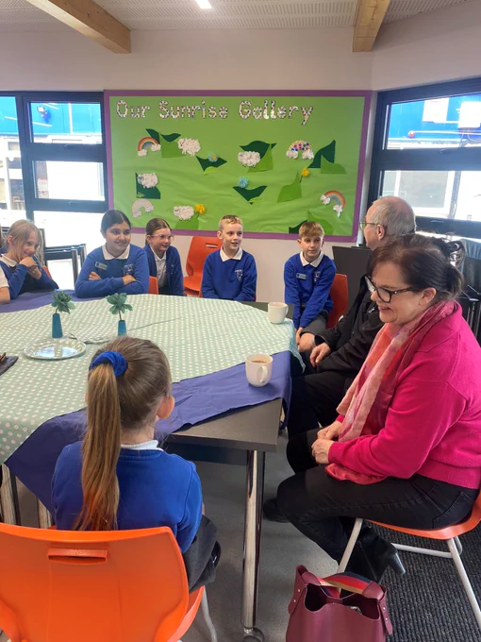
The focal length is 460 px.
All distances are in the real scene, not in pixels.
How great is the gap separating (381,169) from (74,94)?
2973 mm

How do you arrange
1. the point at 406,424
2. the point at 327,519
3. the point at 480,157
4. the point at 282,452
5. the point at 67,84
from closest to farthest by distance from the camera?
the point at 406,424 < the point at 327,519 < the point at 282,452 < the point at 480,157 < the point at 67,84

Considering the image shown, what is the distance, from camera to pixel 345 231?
13.6ft

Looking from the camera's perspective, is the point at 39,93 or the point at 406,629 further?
the point at 39,93

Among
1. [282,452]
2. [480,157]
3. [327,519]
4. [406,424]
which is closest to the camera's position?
[406,424]

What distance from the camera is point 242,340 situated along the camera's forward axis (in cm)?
180

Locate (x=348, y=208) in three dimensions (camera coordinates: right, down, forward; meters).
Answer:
(0.96, -1.01, 4.10)

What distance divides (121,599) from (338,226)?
375 cm

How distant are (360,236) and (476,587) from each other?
3.17 meters

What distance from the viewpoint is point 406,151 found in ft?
12.8

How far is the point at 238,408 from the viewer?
4.17 feet

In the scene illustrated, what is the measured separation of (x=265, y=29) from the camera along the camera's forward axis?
152 inches

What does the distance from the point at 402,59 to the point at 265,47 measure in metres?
1.13

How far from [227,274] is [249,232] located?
1.23 m

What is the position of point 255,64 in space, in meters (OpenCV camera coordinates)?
(0.13, -2.21, 3.95)

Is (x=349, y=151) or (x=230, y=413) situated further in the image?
(x=349, y=151)

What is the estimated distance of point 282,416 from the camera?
1.34 metres

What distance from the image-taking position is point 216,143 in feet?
13.7

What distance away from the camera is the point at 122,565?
780mm

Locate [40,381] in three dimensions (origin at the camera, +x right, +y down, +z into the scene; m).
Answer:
(-0.60, 0.18, 1.36)

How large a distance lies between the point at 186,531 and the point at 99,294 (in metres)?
1.70

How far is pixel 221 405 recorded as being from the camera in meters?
1.27

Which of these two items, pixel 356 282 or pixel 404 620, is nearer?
pixel 404 620
